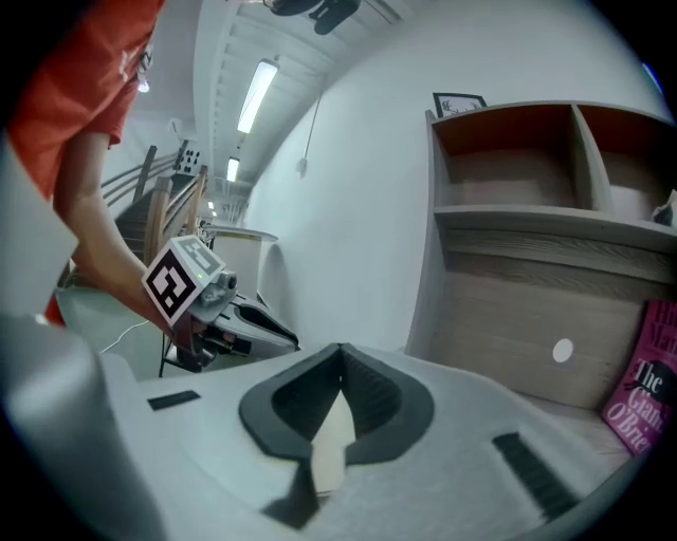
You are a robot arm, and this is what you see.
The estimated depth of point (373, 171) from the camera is 56.2 centimeters.
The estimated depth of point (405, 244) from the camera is 45.2 centimeters.
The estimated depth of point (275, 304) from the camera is 132.5 centimeters.
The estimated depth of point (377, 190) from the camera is 54.6 centimeters.
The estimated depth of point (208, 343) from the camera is 14.8 centimeters.
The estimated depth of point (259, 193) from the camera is 252.8 centimeters.
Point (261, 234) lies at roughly 86.1 centimeters from the camera.
